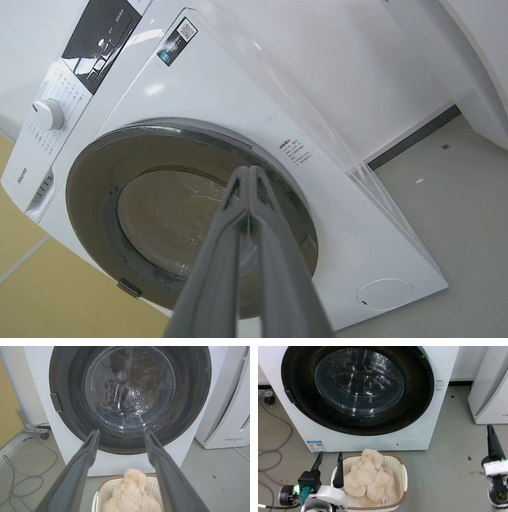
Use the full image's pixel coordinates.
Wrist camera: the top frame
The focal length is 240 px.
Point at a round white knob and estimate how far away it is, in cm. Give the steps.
Position in the image: (48, 114)
Edges: (46, 99), (50, 130)
Span in the image = √((50 − 46)² + (130 − 99)²) = 31 px
Actual span ≈ 5.6 cm
Depth = focal length × actual span ÷ span in the image = 240 × 5.6 ÷ 31 = 43.4 cm
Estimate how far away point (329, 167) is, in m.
0.38
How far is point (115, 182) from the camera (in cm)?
45.0
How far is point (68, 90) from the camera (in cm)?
41.5
